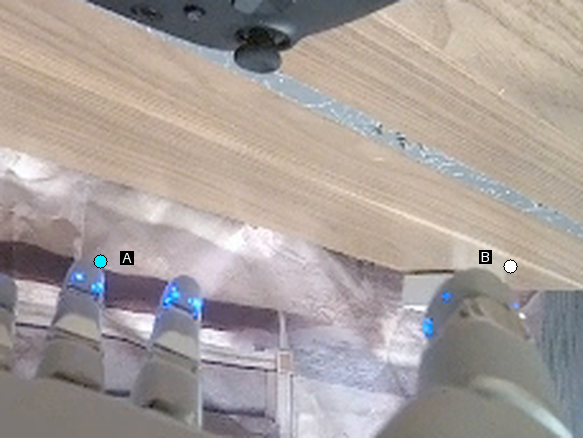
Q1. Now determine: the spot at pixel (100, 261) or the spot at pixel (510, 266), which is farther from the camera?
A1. The spot at pixel (510, 266) is further.

